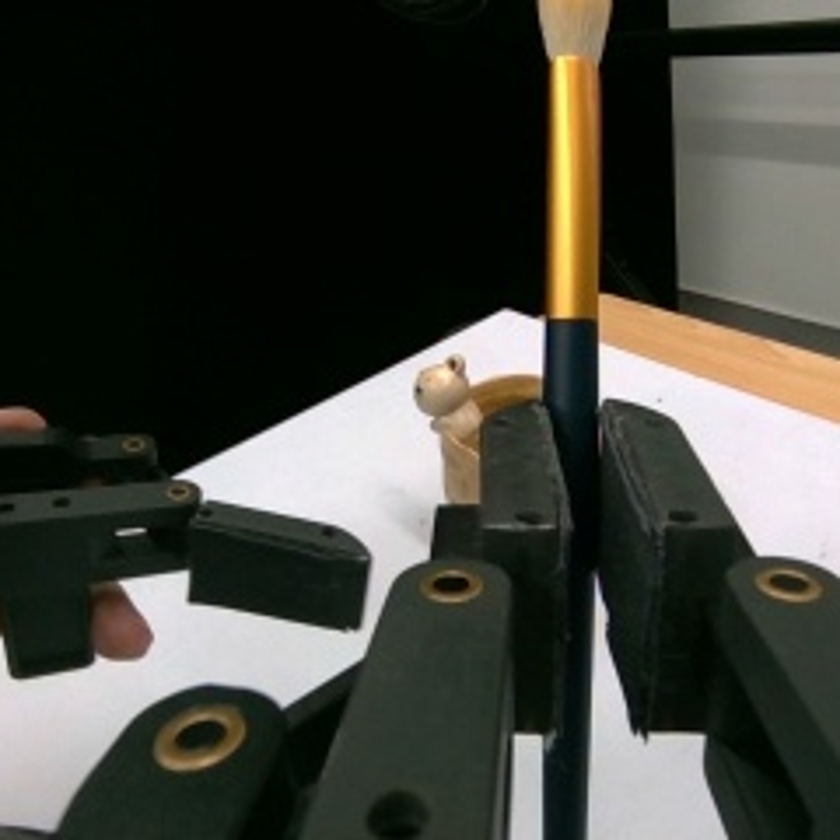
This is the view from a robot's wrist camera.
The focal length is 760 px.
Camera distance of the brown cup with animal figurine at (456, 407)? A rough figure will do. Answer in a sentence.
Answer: I'd say 0.35 meters.
